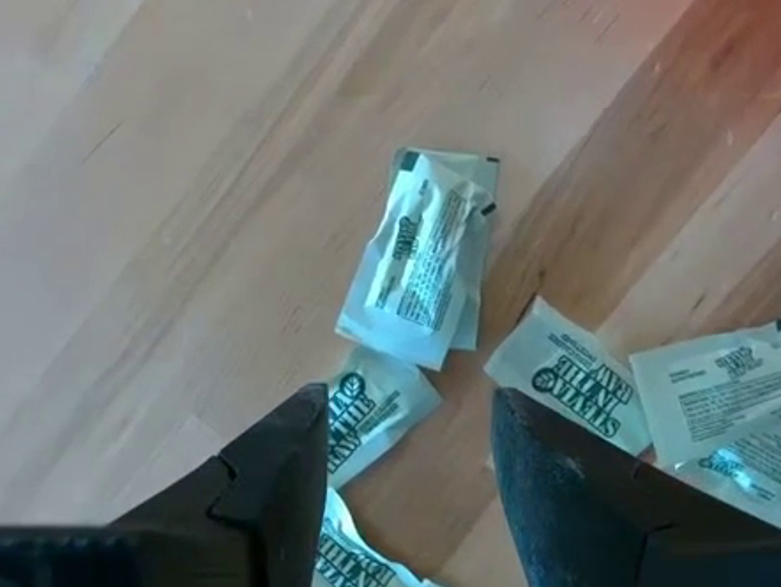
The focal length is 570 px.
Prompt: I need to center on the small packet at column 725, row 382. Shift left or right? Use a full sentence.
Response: Relative to the end effector, the small packet at column 725, row 382 falls on the right.

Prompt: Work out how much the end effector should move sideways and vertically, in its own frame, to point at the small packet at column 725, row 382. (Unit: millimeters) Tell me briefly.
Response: Move the gripper 101mm right and 24mm down.

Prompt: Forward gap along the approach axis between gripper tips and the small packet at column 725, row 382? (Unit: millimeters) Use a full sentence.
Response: The forward distance from the fingertips along the tool axis to the small packet at column 725, row 382 is 63mm.

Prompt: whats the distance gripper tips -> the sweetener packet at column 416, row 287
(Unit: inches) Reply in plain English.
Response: Straight-line range from the fingertips to the sweetener packet at column 416, row 287: 2.9in.

